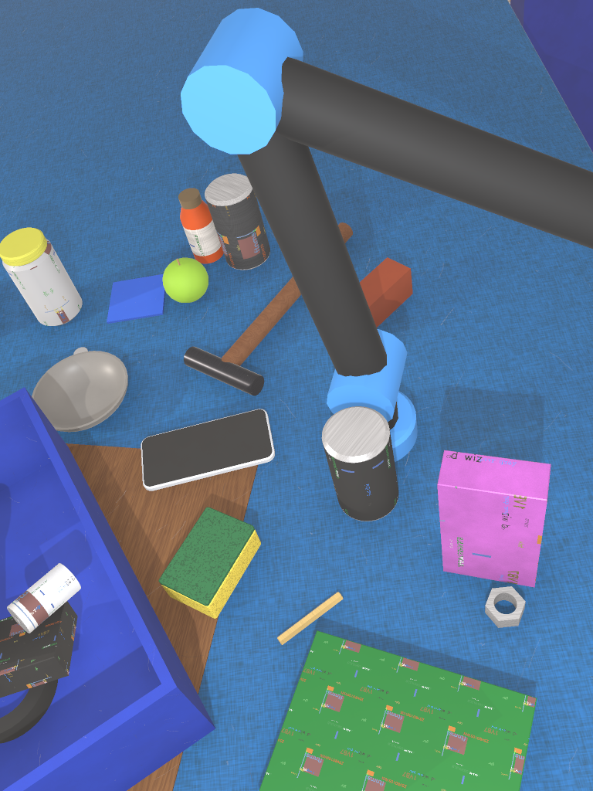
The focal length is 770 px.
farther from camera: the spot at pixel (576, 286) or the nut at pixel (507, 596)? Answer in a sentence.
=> Looking at the spot at pixel (576, 286) and the nut at pixel (507, 596), the one further back is the spot at pixel (576, 286).
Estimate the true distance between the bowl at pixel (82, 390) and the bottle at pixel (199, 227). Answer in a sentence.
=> The 3D distance between the bowl at pixel (82, 390) and the bottle at pixel (199, 227) comes to 27.8 cm.
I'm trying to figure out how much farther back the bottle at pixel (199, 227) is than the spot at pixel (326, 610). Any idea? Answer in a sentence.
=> The extra depth of the bottle at pixel (199, 227) over the spot at pixel (326, 610) is 31.3 cm.
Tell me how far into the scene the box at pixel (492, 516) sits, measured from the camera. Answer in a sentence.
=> The scene depth at the box at pixel (492, 516) is 65.1 cm.
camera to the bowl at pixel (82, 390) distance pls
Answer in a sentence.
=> The scene depth at the bowl at pixel (82, 390) is 100.0 cm.
